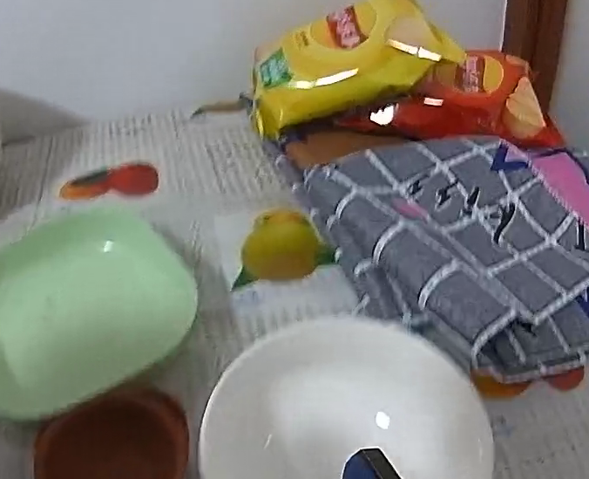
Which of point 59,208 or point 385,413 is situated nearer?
point 385,413

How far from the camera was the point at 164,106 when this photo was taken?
53.6cm

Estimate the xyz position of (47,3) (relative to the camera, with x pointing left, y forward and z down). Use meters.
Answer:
(0.216, 0.434, -0.232)

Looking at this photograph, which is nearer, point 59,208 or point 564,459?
point 564,459

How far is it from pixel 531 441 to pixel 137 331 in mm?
240

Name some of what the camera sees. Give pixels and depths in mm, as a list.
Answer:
- small brown bowl [111, 461]: 227 mm
- green square plate [73, 311]: 317 mm
- white bowl [333, 423]: 252 mm

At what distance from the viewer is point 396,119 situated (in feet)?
1.498

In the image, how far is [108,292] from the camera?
1.082 feet

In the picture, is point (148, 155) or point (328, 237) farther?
point (148, 155)

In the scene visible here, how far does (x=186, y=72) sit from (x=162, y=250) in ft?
0.879

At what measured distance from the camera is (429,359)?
0.773ft

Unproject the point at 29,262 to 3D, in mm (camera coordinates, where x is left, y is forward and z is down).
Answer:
(178, 330, 13)

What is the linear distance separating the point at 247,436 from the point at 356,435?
60 mm

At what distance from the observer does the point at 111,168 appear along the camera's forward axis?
44.3 centimetres

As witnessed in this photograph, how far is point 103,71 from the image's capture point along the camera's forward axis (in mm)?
495

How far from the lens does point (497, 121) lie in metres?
0.428

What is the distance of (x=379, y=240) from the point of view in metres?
0.306

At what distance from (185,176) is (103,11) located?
19.1 cm
